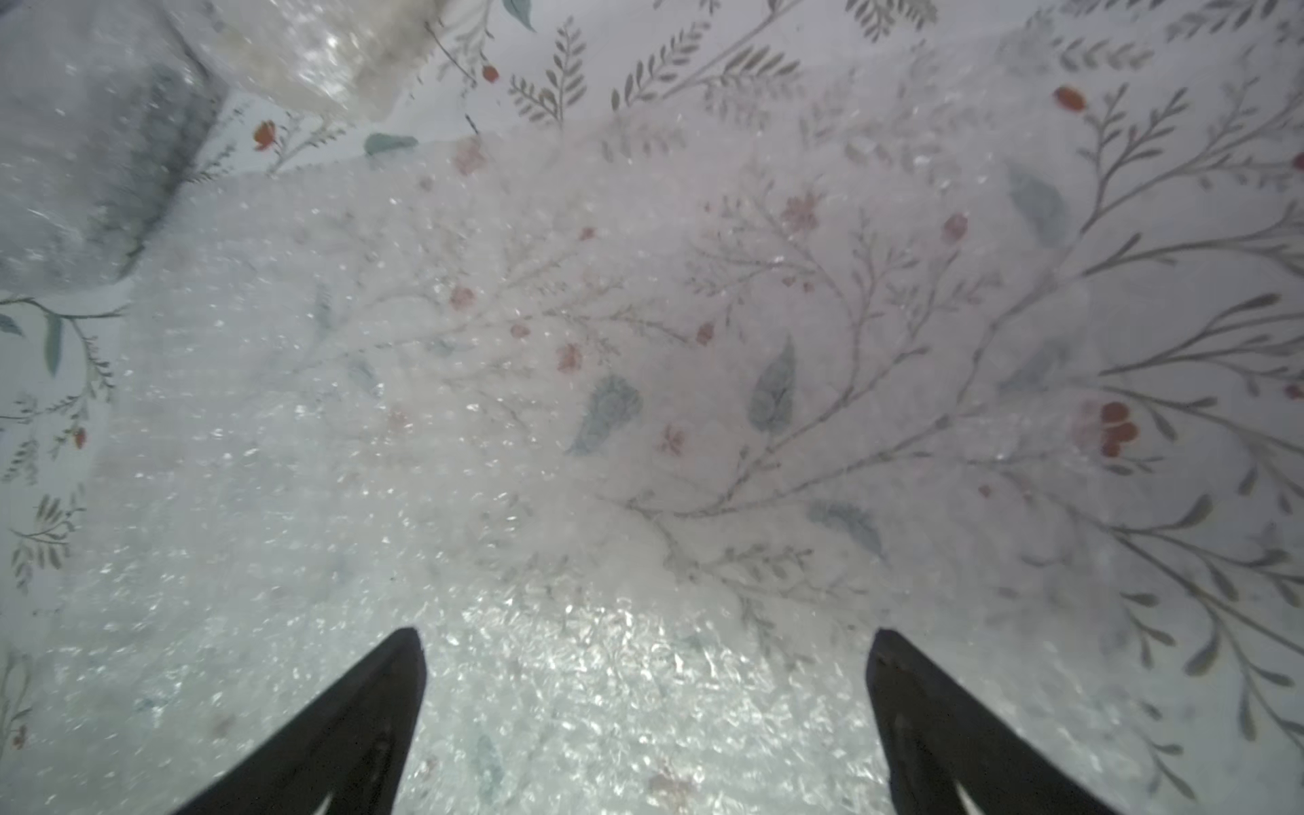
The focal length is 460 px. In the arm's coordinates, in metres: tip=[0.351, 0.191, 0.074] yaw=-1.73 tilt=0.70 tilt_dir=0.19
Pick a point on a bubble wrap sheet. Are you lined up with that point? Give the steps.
Bubble wrap sheet: at (595, 403)
Spot straight below the gripper: (699, 598)
Error right in the image ≈ -0.038 m
Error up in the image ≈ 0.063 m
Image right, in the arm's axes = (cos(yaw), sin(yaw)) = (cos(-1.73), sin(-1.73)) = (-0.159, -0.987)
Image up, in the arm's axes = (-sin(yaw), cos(yaw)) = (0.987, -0.159)
Move = error right × image right + error up × image up = -0.038 × (-0.159, -0.987) + 0.063 × (0.987, -0.159) = (0.068, 0.027) m
Goal = tip + move = (0.351, 0.191) + (0.068, 0.027) = (0.419, 0.218) m
Length of the move = √(0.068² + 0.027²) = 0.073 m
Lined up (within 0.02 m)? 0.073 ≥ 0.02, so no
